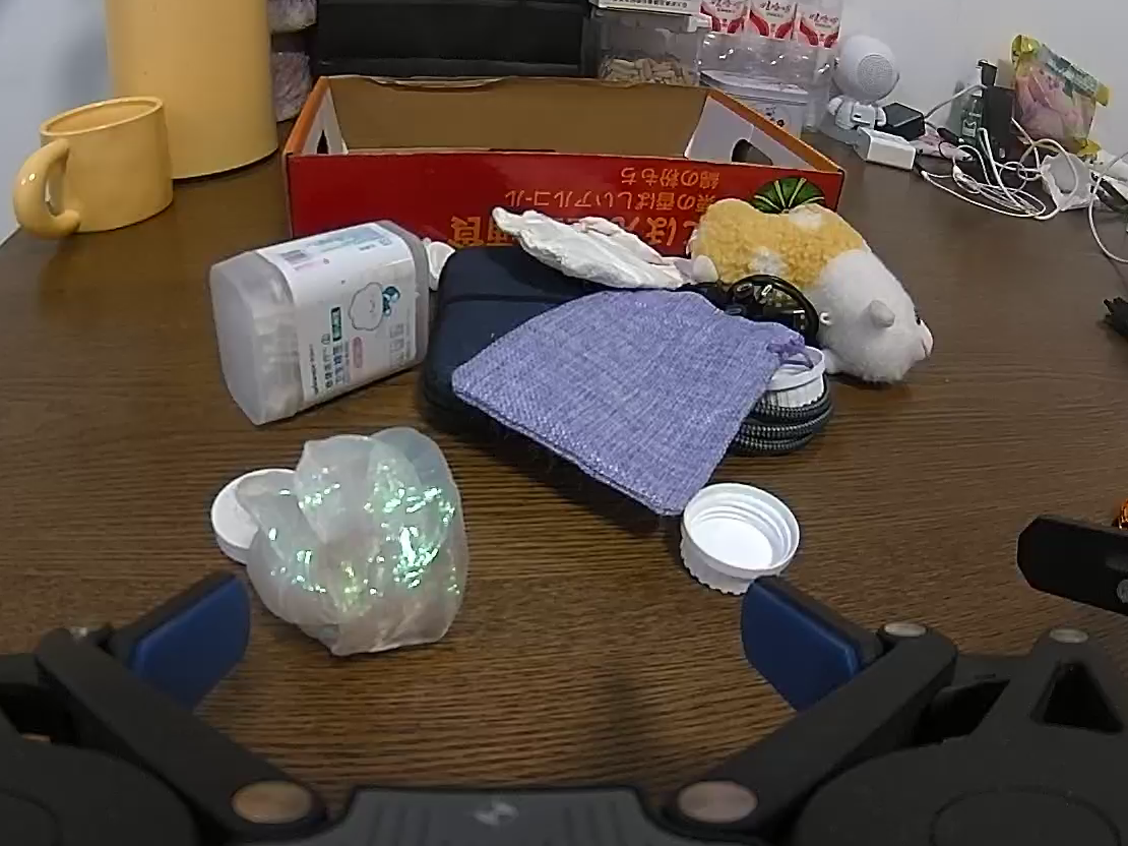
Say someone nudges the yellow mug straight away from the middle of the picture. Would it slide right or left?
Left
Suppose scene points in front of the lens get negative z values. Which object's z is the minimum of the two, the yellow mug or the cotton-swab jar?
The yellow mug
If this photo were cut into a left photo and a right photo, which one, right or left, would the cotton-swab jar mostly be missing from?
Right
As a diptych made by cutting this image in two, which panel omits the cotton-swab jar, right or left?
Right
